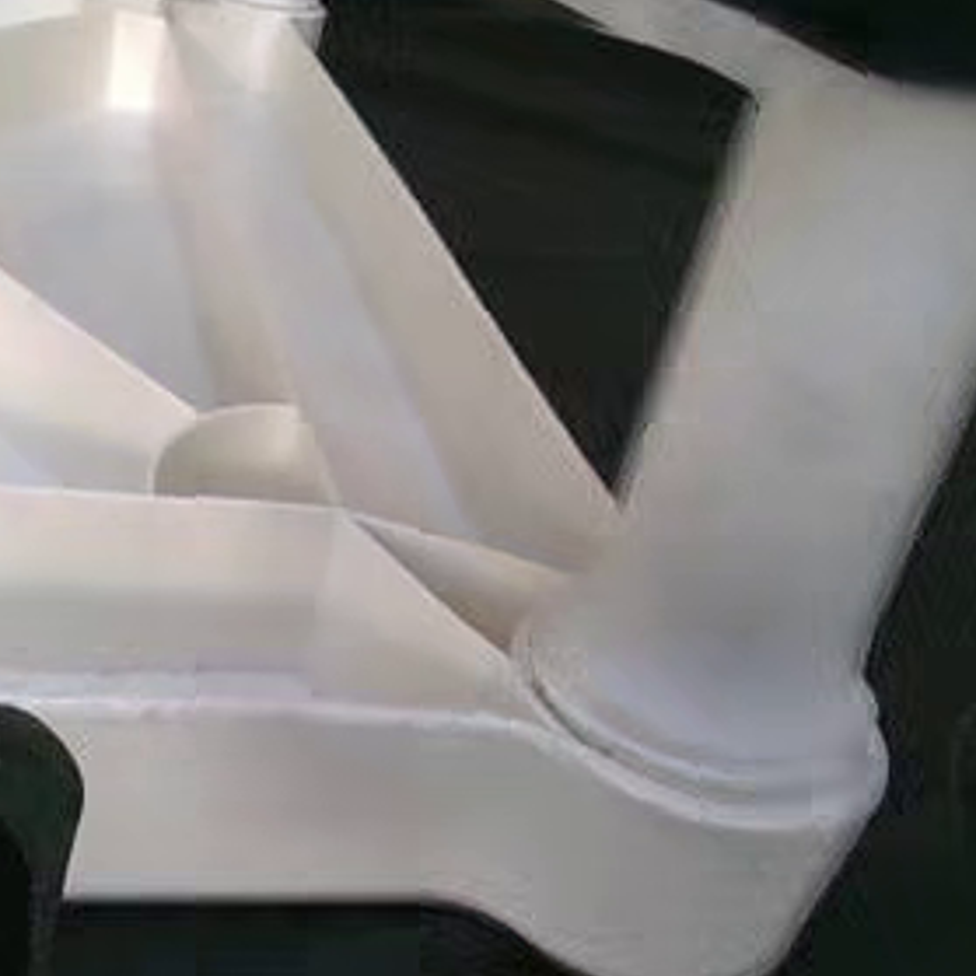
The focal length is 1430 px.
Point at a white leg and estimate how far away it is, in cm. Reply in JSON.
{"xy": [883, 215], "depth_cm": 15.7}
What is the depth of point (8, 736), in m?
0.09
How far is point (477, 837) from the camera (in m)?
0.21
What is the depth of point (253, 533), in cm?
22.4
